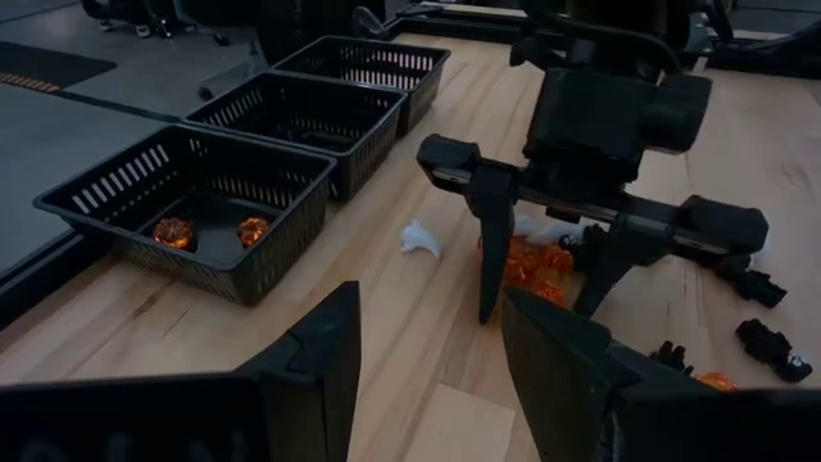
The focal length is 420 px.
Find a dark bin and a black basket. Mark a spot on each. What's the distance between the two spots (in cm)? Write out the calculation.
Dark bin: at (354, 59), depth ≈ 47.1 cm
Black basket: at (212, 179), depth ≈ 33.5 cm
Difference across the image ≈ 18.1 cm
Depth difference = 47.1 − 33.5 = 13.6 cm
Total distance = √(difference across the image² + depth difference²) = √(18.1² + 13.6²) = 22.6 cm
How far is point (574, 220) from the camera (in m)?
0.243
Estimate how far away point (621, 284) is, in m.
0.260
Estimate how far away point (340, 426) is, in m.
0.081
